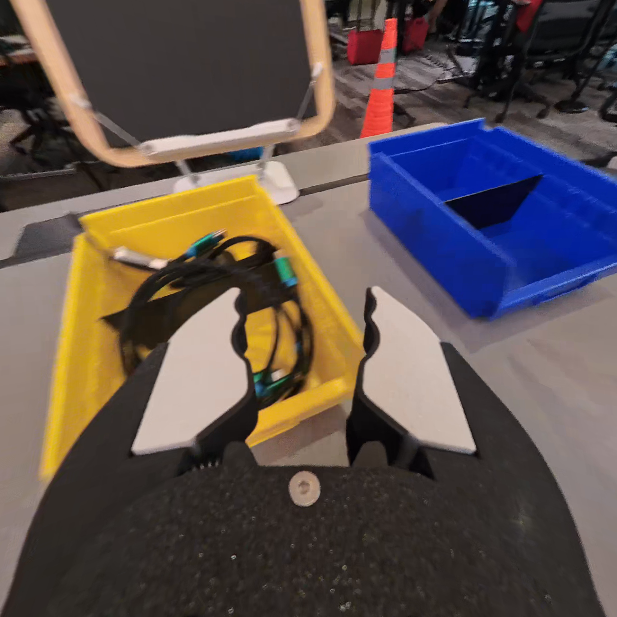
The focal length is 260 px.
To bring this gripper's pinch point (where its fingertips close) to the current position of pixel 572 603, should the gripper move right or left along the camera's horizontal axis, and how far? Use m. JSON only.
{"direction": "right", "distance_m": 0.042}

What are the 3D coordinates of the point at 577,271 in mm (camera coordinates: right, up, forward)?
(302, 42, 291)

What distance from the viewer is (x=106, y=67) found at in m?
0.302

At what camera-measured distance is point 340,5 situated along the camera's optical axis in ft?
11.102

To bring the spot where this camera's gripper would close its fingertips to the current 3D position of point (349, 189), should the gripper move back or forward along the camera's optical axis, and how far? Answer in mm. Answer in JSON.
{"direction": "forward", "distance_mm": 359}

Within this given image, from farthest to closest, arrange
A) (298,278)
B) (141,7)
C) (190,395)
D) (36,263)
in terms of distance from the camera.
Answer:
1. (36,263)
2. (141,7)
3. (298,278)
4. (190,395)

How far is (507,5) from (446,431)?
360.6 centimetres

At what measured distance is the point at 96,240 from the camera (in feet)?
0.990

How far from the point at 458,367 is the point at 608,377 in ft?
1.091

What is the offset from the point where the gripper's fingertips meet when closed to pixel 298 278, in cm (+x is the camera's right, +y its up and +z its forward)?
(-0.9, 2.2, 12.9)

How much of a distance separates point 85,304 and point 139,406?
0.235m

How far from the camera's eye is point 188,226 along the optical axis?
13.81 inches

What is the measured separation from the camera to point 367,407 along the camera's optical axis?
69mm

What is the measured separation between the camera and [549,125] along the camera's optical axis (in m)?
2.150

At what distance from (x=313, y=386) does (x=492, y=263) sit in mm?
217

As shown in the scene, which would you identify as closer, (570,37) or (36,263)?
(36,263)

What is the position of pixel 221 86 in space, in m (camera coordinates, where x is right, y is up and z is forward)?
(-0.112, 0.286, 0.334)

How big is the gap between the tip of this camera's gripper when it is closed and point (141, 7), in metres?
0.412

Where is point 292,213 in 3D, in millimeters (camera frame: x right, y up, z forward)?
(-28, 169, 461)

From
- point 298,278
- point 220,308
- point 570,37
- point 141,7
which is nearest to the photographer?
point 220,308

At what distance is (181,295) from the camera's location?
10.08 inches

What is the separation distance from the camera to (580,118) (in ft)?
7.194

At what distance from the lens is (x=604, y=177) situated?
309mm

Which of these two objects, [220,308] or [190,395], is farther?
[220,308]

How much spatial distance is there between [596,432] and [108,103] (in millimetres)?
629

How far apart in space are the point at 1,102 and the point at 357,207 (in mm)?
2926

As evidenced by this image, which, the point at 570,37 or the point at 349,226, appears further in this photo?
the point at 570,37
